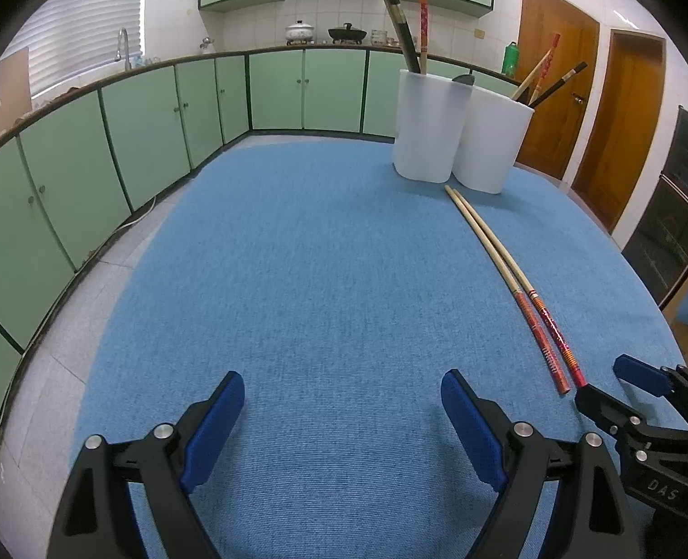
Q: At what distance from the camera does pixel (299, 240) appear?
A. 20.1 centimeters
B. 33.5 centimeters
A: A. 20.1 centimeters
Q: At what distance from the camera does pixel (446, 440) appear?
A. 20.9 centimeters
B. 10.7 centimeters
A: B. 10.7 centimeters
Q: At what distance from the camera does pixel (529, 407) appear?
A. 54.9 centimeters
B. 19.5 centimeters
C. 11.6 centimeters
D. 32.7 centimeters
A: C. 11.6 centimeters
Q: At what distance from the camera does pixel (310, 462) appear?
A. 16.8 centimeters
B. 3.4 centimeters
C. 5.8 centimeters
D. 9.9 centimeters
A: D. 9.9 centimeters
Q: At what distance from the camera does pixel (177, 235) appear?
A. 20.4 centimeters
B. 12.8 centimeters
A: A. 20.4 centimeters
